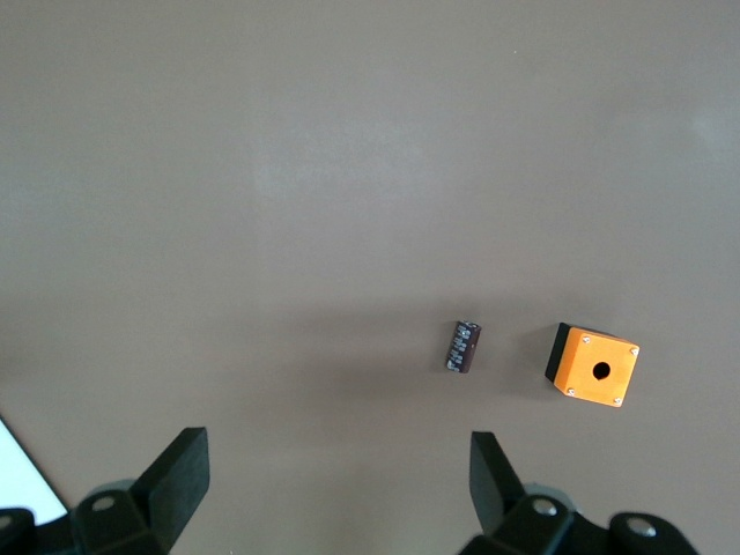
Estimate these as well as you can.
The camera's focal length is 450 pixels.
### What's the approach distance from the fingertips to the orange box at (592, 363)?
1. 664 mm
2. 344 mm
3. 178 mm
2

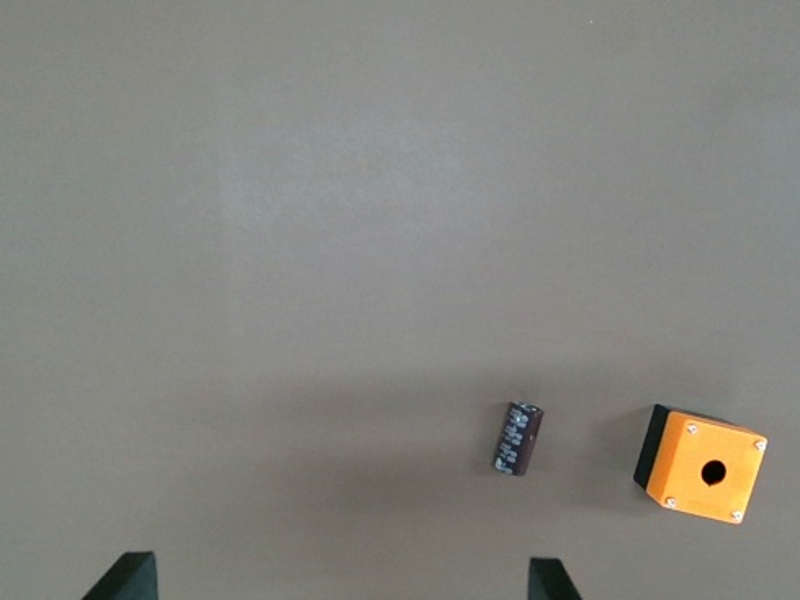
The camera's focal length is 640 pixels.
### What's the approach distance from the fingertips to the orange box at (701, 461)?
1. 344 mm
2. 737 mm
1

